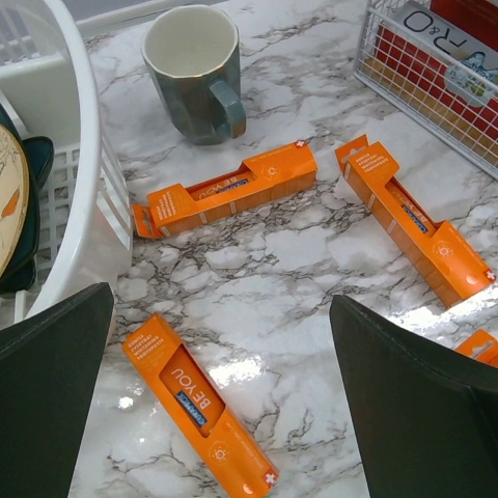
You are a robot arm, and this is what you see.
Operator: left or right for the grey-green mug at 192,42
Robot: left
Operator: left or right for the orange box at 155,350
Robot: left
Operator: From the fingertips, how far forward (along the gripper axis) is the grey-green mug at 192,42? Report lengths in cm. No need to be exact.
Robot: 29
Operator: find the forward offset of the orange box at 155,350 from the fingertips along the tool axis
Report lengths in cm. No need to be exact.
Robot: 7
